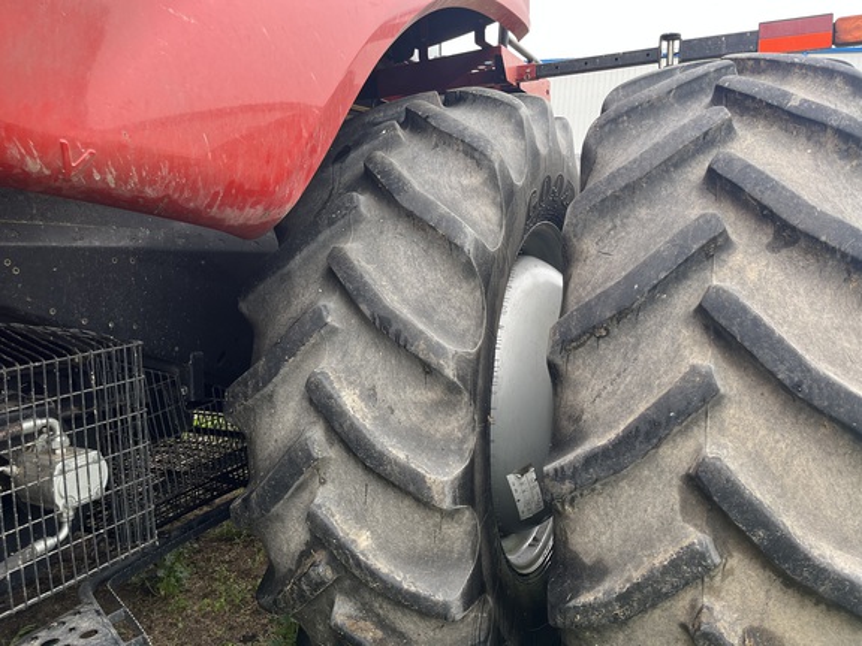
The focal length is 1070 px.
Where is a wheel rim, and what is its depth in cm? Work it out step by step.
Position in the image: (526, 408)
Endpoints: (517, 570), (532, 235)
Size in pixels = √((532 - 517)² + (570 - 235)²) = 335 px
Actual size ≈ 104.0 cm
Distance = focal length × actual size / size in pixels = 1070 × 104.0 / 335 = 332.2 cm
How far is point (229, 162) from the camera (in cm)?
239.9
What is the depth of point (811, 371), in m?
2.44
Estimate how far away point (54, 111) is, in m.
2.18
